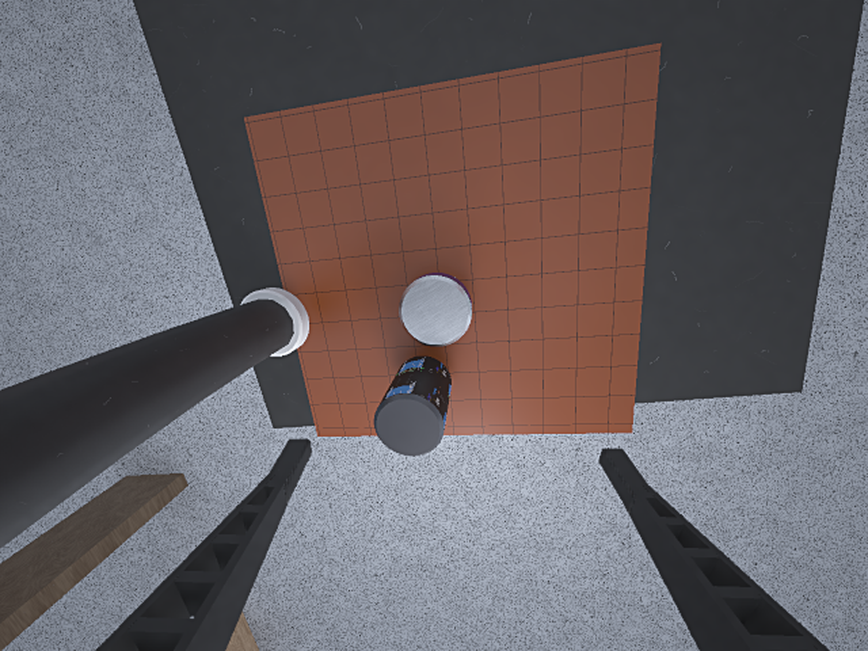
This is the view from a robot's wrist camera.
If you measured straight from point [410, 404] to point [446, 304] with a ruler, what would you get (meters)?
0.118m
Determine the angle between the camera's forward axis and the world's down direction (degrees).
18°
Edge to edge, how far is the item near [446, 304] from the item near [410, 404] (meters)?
0.025m
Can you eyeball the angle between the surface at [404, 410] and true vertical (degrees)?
90°
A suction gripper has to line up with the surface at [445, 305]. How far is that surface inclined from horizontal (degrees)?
0°
